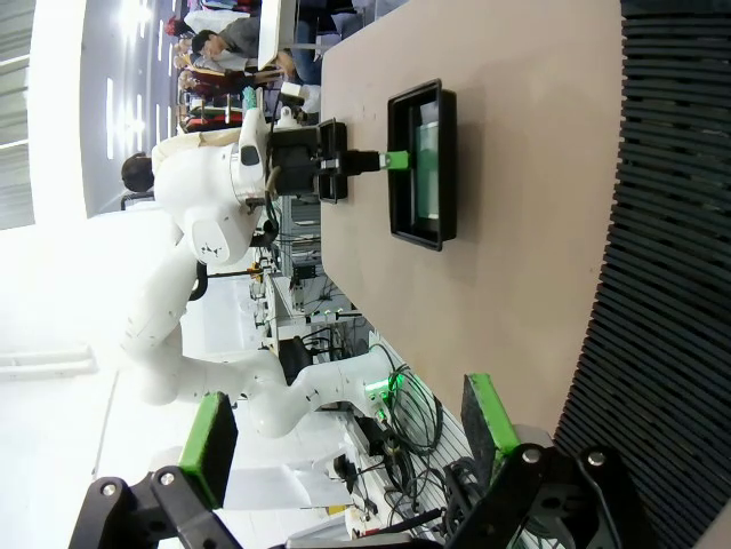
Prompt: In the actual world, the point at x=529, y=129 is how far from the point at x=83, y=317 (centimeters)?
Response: 434.7

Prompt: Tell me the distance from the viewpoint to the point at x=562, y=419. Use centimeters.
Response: 33.8

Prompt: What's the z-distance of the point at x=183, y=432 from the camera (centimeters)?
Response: 329.7

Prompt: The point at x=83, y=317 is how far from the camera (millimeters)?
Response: 3488

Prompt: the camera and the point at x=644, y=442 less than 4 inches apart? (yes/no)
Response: No

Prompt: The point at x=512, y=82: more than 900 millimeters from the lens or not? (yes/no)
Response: No

